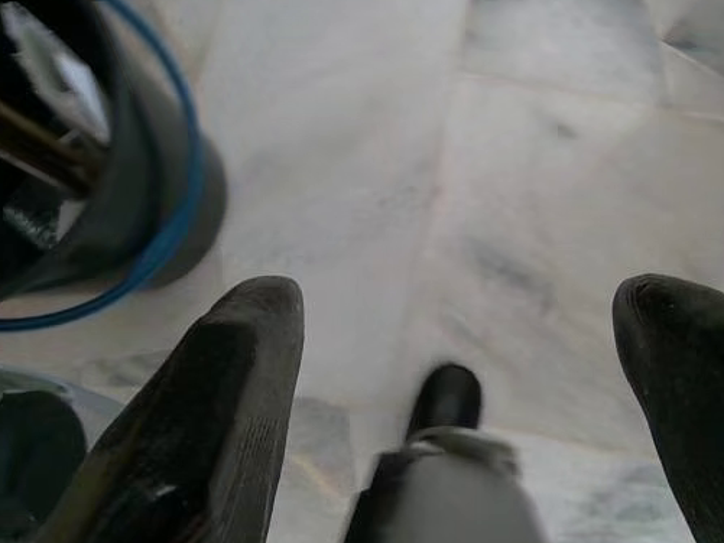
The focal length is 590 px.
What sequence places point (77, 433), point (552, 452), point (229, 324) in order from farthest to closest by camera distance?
point (552, 452), point (77, 433), point (229, 324)

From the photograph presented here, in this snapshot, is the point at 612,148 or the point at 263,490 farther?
the point at 612,148

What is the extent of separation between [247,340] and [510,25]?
0.679 m

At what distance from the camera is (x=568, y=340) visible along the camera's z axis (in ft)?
1.988

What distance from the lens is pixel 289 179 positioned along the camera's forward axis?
66.8cm

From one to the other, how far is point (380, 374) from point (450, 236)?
166mm

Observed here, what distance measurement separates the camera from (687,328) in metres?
0.076

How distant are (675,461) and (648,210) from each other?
598mm

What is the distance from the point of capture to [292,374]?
0.314ft

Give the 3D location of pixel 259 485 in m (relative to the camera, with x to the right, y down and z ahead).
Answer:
(-0.013, 0.027, 0.075)

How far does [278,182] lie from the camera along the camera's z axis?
66.9 cm

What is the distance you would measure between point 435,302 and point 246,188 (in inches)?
9.89

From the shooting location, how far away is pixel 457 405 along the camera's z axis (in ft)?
1.824

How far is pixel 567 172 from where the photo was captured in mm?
629

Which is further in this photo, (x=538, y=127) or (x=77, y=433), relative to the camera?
(x=538, y=127)

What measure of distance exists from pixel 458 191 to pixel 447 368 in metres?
0.192

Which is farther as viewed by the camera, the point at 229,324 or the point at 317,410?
the point at 317,410

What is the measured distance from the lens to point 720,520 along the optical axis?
7.4 cm

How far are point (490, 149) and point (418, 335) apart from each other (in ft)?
0.719

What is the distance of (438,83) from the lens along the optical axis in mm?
658

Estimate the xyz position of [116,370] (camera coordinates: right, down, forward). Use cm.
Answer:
(-27.8, 11.1, 66.9)

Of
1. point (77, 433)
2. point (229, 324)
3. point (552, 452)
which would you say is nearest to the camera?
point (229, 324)

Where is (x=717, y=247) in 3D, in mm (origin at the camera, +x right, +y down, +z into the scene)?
(368, -25, 603)
